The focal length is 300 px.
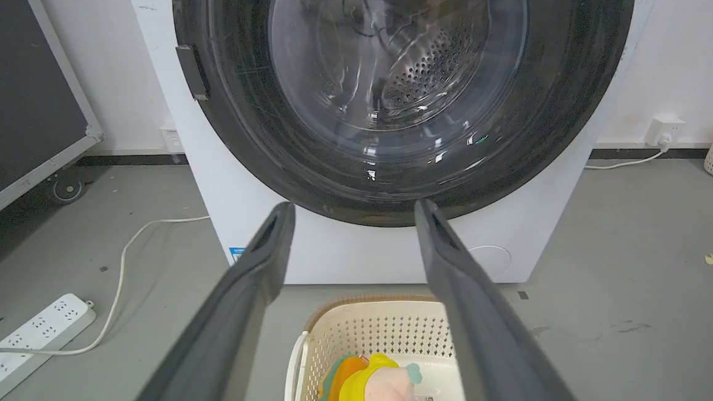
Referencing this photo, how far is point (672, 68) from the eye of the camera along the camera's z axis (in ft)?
2.72

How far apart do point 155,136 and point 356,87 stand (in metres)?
0.94

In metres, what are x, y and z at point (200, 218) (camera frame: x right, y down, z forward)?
(-0.452, 0.052, 0.866)

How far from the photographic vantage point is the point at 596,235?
0.75 metres

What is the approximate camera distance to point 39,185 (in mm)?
898

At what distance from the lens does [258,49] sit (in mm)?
361

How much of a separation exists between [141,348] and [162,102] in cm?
75.1

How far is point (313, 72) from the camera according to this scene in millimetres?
400

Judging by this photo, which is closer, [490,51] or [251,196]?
[490,51]

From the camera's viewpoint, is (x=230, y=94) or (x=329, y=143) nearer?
(x=230, y=94)

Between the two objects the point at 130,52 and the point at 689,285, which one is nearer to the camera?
the point at 689,285

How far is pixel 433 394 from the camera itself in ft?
1.59

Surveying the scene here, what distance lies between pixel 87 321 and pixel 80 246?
0.960ft

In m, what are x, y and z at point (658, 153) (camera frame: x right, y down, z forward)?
(1.051, -0.163, 0.981)

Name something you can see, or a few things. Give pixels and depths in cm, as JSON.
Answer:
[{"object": "washing machine door", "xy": [402, 101], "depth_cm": 43.2}]

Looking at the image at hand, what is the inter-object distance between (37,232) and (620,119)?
6.072 ft

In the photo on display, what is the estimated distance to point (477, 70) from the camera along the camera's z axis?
401mm

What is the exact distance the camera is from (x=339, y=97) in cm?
42.7
